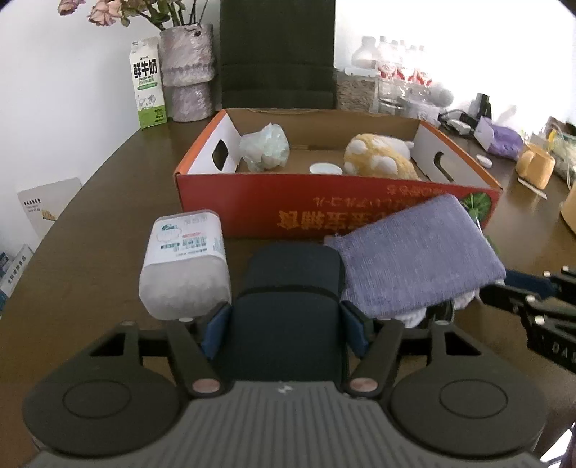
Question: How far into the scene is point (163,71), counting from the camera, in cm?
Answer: 48.7 centimetres

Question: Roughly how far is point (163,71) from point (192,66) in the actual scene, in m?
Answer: 0.076 metres

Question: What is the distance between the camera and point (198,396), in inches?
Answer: 2.2 inches

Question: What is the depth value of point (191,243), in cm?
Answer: 19.3 centimetres

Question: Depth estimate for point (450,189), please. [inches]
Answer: 8.5 inches

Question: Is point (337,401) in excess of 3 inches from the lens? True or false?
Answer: false

